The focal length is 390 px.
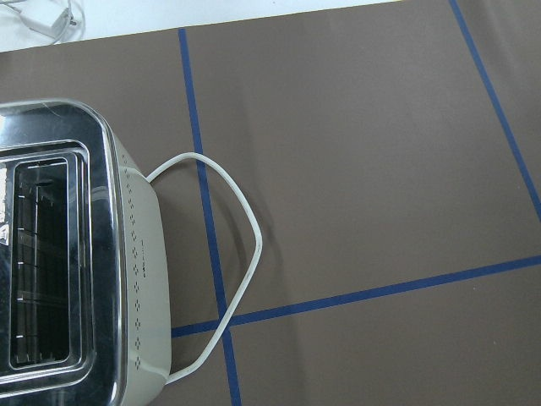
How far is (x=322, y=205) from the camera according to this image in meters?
0.475

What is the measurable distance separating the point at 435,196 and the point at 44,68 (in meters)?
0.532

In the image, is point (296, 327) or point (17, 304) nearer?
point (17, 304)

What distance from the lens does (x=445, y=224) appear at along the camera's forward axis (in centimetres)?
47.3

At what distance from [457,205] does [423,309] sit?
136 millimetres

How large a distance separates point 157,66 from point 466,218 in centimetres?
44.0

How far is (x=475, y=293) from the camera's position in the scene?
45.0cm

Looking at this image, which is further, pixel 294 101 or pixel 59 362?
pixel 294 101

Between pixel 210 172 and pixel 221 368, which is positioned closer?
pixel 221 368

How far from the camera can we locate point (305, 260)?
1.490 feet

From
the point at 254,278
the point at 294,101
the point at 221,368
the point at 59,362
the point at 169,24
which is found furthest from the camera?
the point at 169,24

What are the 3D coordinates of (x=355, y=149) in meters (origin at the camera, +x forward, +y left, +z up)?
(0.499, -0.108, 0.070)

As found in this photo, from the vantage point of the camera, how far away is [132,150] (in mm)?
487

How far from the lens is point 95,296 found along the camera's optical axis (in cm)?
25.8

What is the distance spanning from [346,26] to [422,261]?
1.115 feet

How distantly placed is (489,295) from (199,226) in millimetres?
344

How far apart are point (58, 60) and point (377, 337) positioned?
0.533 meters

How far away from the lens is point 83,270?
0.262m

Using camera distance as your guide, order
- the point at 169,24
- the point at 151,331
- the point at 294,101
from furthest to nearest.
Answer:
the point at 169,24 → the point at 294,101 → the point at 151,331

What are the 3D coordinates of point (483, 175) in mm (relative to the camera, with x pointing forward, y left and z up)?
(494, -268, 37)

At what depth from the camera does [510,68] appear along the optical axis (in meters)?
0.543

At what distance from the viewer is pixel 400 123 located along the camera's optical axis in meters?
0.512

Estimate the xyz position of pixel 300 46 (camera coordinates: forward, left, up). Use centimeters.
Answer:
(54.1, -4.1, 21.8)
